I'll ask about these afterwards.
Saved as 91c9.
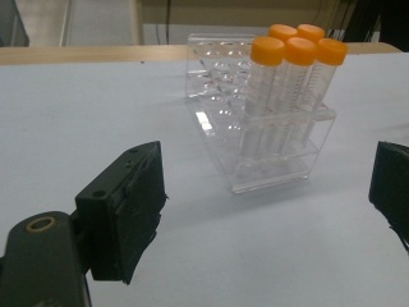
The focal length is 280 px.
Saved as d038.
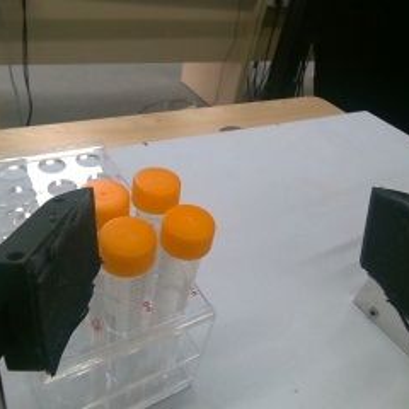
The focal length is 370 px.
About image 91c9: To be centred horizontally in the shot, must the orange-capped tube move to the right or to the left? left
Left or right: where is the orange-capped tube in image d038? left
